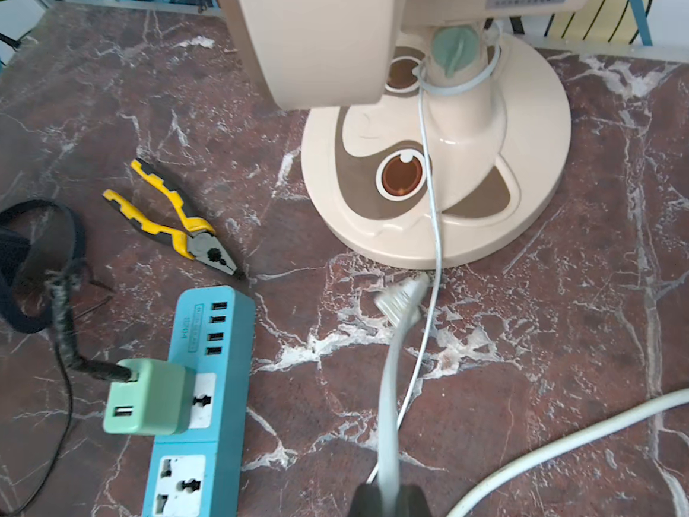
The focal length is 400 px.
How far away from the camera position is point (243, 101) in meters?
0.432

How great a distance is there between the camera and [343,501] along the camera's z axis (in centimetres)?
25.9

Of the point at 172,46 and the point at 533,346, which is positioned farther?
the point at 172,46

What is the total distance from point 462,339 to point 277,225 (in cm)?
18.2

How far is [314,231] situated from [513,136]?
0.173m

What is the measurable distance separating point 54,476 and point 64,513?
0.030 m

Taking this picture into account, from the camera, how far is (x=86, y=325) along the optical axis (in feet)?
1.250

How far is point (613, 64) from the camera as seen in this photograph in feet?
1.041

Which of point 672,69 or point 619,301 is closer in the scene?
point 619,301

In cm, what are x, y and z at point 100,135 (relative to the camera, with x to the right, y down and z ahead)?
(-26.4, -12.5, 47.7)

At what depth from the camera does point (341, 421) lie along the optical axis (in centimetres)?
27.9

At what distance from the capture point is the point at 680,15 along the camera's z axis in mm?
308

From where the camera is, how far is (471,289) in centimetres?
28.5

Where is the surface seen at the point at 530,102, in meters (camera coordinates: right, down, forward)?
(0.146, -0.113, 0.302)

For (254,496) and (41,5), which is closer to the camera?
(254,496)

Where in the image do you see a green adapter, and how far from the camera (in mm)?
(148, 400), 247 mm

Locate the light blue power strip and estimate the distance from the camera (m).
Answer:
(197, 418), 0.280 m

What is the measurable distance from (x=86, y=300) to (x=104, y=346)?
0.052 metres

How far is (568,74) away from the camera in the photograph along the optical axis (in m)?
0.327
